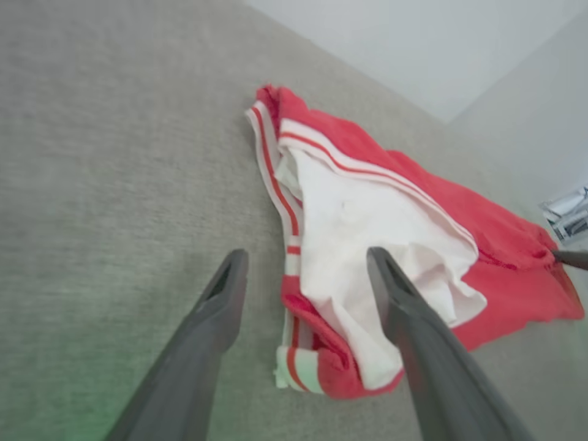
- What's the distance from my viewpoint to point 110,236? I need it in cm. Round it. Digits only.
= 12
- whats closer to the camera point 67,275 or point 260,60
= point 67,275
- Along the viewing direction, how far away is point 278,376? I need it in cm. Round it. Digits only.
= 13
- So how far is point 32,183 from point 110,236? I need it in cm. Round it. Digits only.
= 3
- If I'm looking through this camera, how far away is point 362,384? I need it in cm. Round it. Digits only.
= 11
- depth from camera for point 141,354
I need it in cm. Round it. Digits only.
= 11
- For this image, is point 32,183 less than 6cm away from the camera?
= no
- Using depth, how far is point 278,376 from point 141,354? I need it in cm. Round it. Digits only.
= 5
